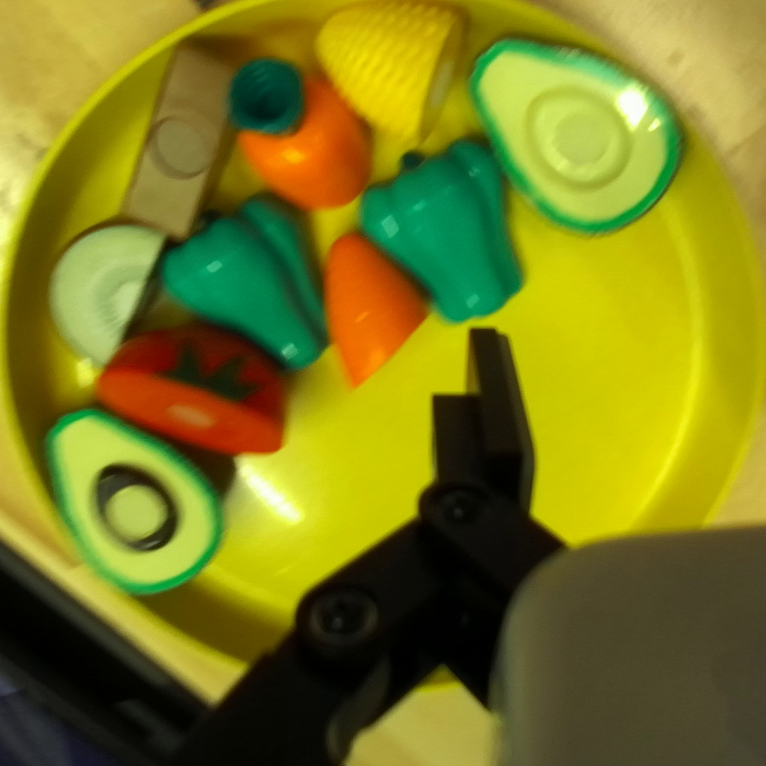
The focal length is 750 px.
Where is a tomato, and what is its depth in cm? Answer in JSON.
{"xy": [195, 389], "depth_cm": 22.0}
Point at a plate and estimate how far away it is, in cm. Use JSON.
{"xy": [613, 384], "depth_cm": 27.7}
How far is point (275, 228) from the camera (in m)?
0.229
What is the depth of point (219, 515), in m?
0.257
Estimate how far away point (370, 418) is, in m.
0.273
